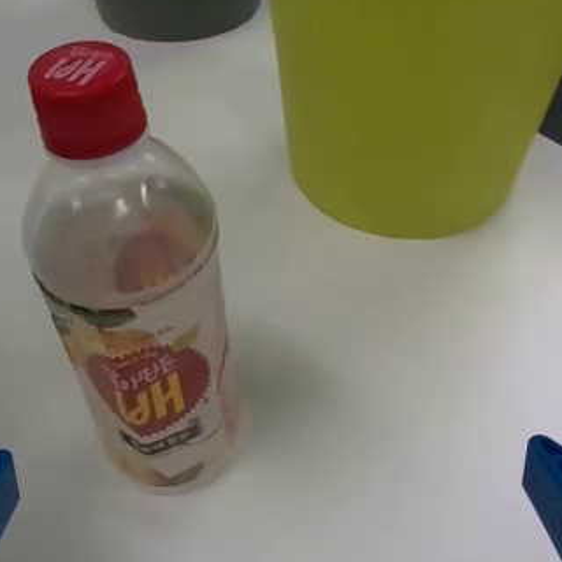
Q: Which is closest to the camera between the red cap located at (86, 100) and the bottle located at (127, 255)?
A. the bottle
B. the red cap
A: B. the red cap
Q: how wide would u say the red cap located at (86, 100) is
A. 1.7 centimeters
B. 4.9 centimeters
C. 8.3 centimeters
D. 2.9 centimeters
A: D. 2.9 centimeters
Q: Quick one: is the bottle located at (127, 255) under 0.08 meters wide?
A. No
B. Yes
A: B. Yes
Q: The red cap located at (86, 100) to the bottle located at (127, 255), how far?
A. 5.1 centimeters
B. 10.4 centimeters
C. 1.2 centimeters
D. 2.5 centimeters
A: A. 5.1 centimeters
